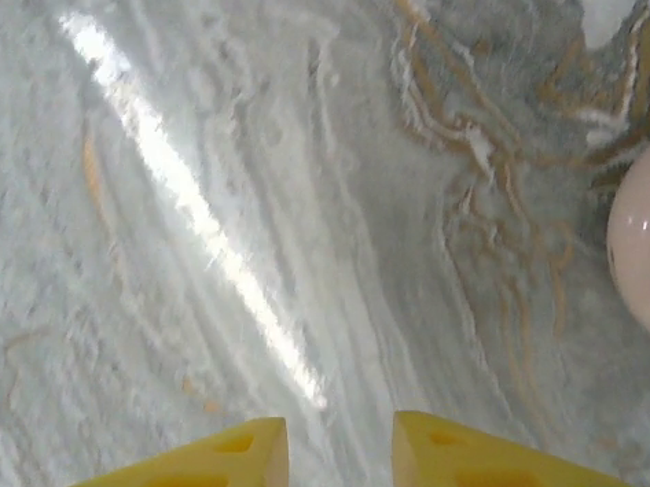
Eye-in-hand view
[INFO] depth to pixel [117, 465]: 6 in
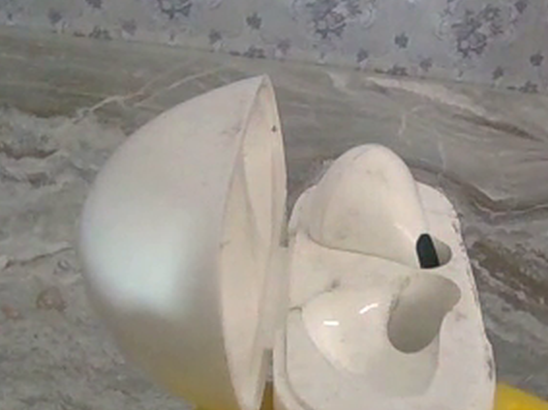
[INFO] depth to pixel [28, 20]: 23 in
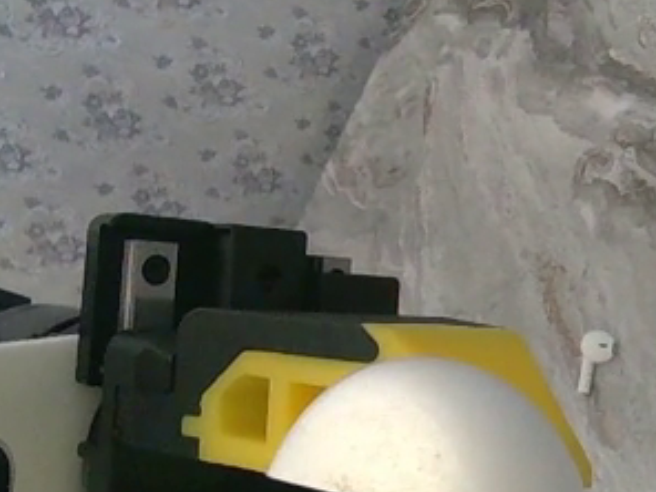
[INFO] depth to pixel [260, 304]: 7 in
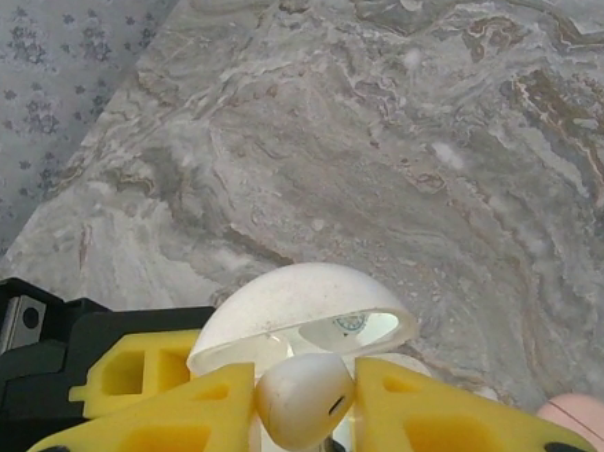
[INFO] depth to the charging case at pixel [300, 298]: 4 in
